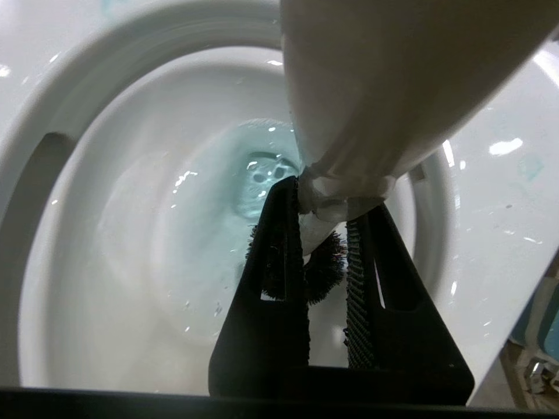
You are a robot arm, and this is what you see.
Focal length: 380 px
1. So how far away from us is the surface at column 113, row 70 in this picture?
0.262 metres from the camera.
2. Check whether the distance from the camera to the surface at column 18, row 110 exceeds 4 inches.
yes
